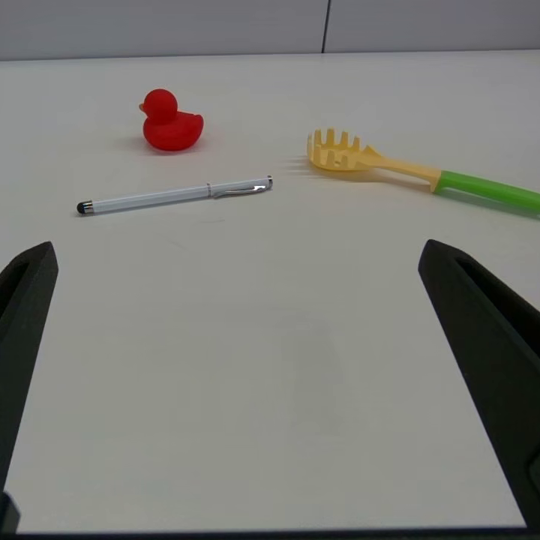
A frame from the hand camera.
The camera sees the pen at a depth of 34.3cm.
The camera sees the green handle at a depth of 32.6cm.
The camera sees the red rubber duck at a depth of 39.1cm.
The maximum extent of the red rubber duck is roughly 5.2cm.
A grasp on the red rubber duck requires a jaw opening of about 3.7cm.
